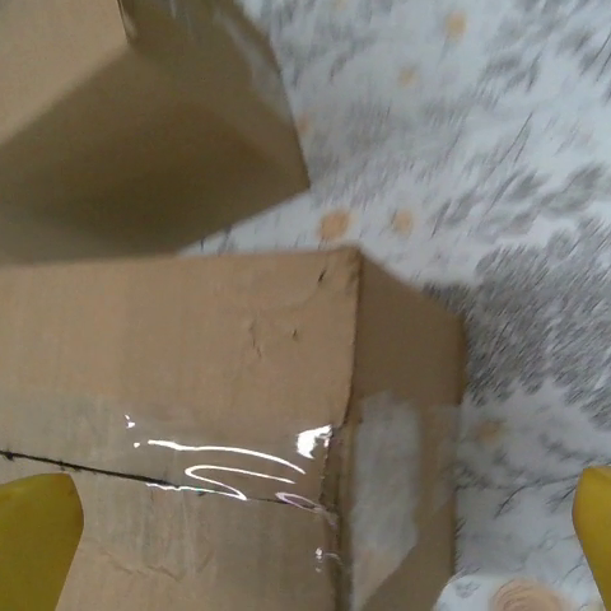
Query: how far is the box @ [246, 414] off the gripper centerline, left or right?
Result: 2.1cm to the left or so.
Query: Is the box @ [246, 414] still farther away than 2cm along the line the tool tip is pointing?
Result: Yep
